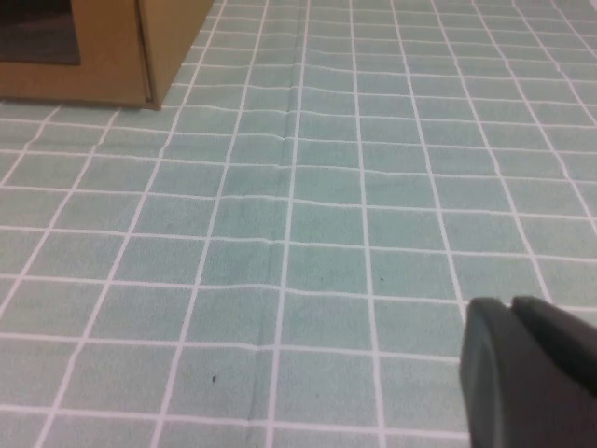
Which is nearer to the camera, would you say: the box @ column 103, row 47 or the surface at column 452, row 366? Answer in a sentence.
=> Of the two, the box @ column 103, row 47 and the surface at column 452, row 366, the one nearest the camera is the surface at column 452, row 366.
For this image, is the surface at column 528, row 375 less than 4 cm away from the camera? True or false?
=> false
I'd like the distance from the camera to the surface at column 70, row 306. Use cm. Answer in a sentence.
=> Seen from the camera, the surface at column 70, row 306 lies at a depth of 29.3 cm.
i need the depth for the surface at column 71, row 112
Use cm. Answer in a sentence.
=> Looking through the camera, the surface at column 71, row 112 is about 44.5 cm away.
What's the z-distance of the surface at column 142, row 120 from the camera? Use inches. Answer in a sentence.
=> The distance between the lens and the surface at column 142, row 120 is 17.3 in.
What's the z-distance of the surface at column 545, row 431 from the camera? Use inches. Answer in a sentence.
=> From where the picture was taken, the surface at column 545, row 431 is about 2.6 in away.
